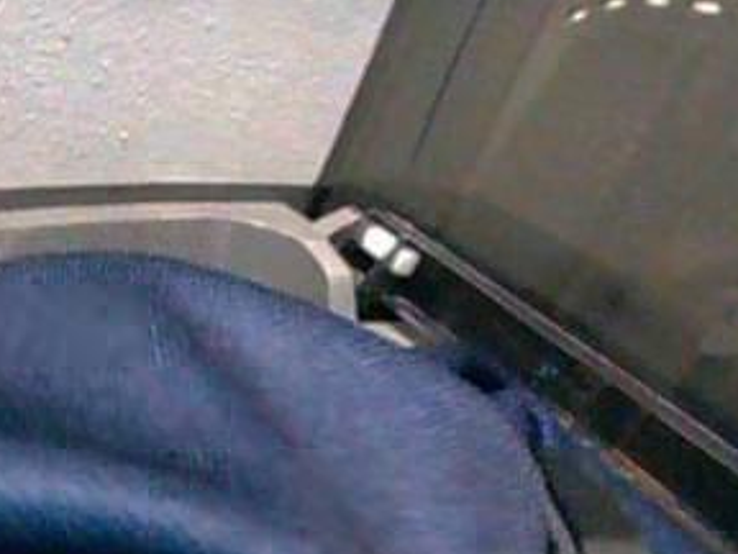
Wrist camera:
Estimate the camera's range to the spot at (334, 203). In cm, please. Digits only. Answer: 45.5
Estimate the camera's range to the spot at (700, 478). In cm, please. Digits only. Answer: 30.0
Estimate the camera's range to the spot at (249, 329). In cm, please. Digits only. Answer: 7.6
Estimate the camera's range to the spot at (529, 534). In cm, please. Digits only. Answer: 7.8
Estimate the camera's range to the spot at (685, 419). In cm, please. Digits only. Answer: 31.0
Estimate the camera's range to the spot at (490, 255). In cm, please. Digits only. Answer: 39.8
